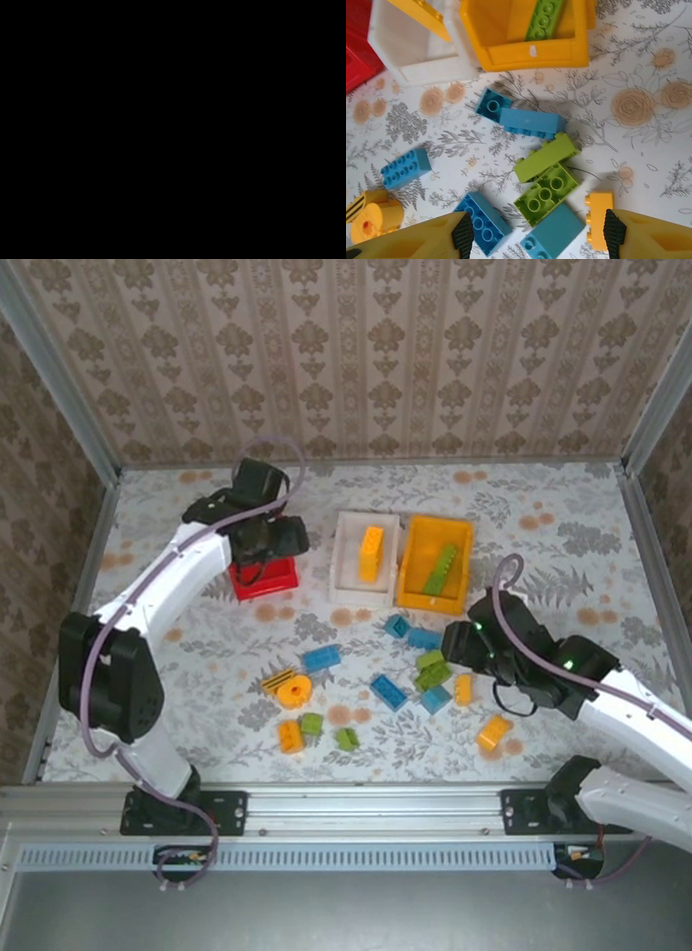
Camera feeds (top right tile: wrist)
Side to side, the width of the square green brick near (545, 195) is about 32 mm.
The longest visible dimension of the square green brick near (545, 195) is 62 mm.
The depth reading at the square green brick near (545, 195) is 234 mm.
